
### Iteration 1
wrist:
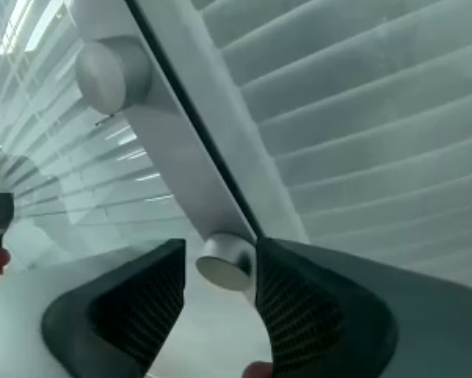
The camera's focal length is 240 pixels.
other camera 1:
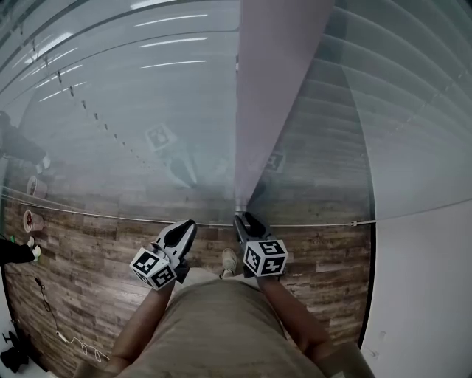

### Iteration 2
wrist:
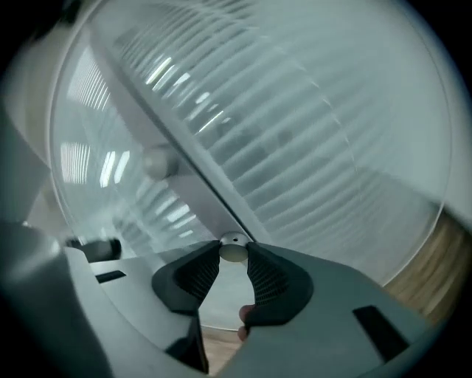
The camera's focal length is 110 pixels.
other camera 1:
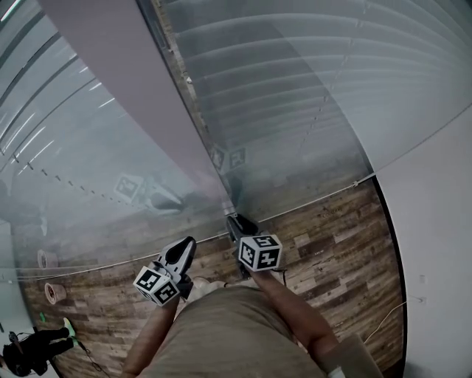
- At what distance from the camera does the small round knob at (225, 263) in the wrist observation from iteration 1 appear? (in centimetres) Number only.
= 12.2
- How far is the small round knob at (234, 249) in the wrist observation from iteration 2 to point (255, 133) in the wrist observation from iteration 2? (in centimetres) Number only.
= 12.7
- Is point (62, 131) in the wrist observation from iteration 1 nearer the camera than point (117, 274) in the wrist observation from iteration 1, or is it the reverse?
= point (117, 274) in the wrist observation from iteration 1
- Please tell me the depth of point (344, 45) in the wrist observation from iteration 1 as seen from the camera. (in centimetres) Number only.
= 8.9
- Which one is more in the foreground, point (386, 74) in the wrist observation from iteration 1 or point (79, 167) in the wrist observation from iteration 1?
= point (386, 74) in the wrist observation from iteration 1
